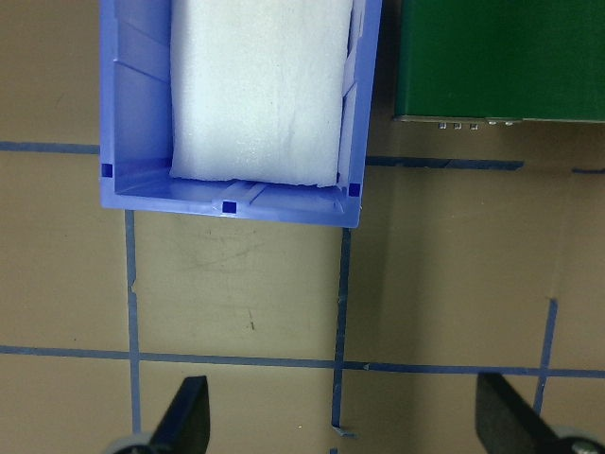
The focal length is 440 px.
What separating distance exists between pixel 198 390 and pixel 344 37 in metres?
0.363

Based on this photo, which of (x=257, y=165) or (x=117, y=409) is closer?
(x=257, y=165)

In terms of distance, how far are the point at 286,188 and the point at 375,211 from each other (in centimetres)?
10.5

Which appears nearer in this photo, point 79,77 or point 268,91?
point 268,91

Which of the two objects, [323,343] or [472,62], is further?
[323,343]

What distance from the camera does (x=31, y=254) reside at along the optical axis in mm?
490

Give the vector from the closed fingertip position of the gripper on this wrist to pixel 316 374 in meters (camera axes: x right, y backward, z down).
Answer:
(0.001, -0.356, 0.114)

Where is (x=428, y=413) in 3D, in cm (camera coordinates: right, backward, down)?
(14.8, -52.5, 22.2)

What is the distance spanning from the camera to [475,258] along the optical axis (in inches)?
19.17

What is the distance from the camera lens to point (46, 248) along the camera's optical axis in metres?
0.489

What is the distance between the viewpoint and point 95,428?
0.534 metres

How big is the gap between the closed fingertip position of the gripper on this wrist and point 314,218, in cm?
18.6

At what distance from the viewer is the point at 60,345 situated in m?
0.512

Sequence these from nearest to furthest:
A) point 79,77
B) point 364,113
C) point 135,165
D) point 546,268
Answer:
point 364,113 < point 135,165 < point 79,77 < point 546,268

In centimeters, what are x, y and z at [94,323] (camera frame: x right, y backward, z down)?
(-24.4, -50.6, 10.9)

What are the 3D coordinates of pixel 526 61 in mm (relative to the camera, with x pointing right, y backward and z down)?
(190, -376, -144)

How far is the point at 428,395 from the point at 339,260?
0.198 m

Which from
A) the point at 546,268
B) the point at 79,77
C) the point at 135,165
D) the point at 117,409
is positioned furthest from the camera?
the point at 117,409

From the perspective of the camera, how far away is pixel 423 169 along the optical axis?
0.468 meters

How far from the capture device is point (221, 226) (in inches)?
18.97

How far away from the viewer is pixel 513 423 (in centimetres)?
11.8

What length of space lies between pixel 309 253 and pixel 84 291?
260 millimetres

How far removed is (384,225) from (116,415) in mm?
393

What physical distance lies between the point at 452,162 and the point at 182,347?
0.367m

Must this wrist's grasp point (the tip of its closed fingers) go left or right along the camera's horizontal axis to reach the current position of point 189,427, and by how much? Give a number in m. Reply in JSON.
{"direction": "left", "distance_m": 0.045}

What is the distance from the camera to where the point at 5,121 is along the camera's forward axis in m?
0.462

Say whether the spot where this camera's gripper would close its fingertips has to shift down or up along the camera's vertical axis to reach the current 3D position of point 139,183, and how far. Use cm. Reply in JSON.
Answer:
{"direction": "up", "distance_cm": 9.6}
